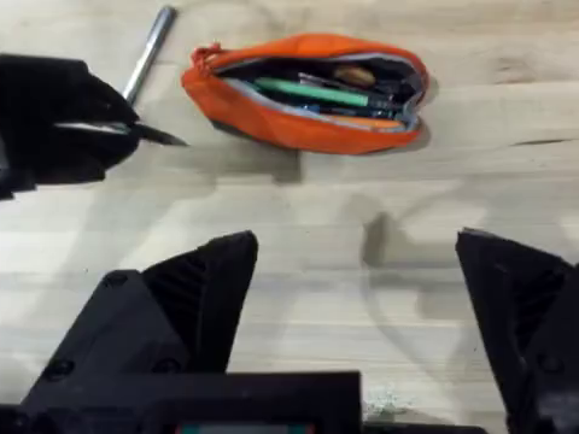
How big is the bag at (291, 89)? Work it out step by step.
Actual size: about 21.4 cm
Edges: (182, 78), (417, 102)
Size in the image = sqrt((417 - 182)^2 + (102 - 78)^2) = 236 px
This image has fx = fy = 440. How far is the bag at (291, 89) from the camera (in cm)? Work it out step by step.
Depth = focal length * actual size / size in the image = 440 * 21.4 / 236 = 39.9 cm
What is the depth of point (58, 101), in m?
0.301
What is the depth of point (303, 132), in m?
0.400
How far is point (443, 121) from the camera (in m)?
0.437
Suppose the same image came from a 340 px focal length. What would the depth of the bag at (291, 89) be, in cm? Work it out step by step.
Depth = focal length * actual size / size in the image = 340 * 21.4 / 236 = 30.8 cm
